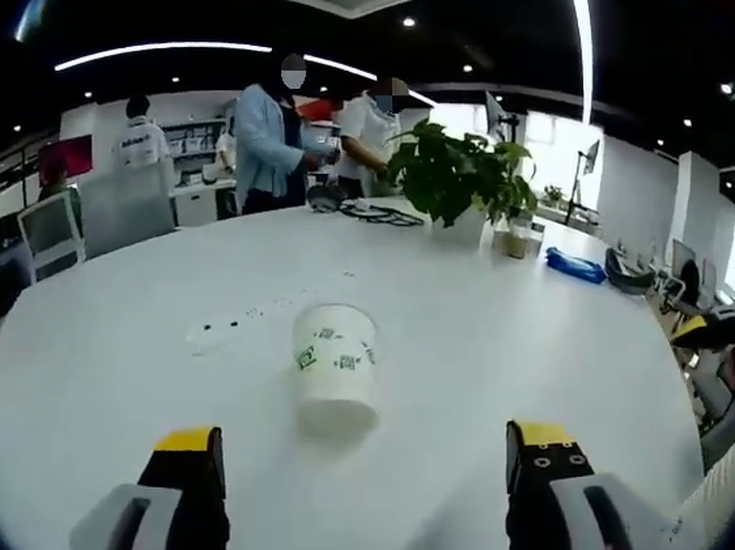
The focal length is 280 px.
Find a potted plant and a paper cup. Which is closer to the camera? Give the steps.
Potted plant: at (455, 180), depth ≈ 53.8 cm
Paper cup: at (334, 337), depth ≈ 18.9 cm
Depths: 18.9 < 53.8
Answer: paper cup
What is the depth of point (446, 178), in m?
0.54
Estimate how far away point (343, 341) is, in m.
0.19
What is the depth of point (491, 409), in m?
0.21
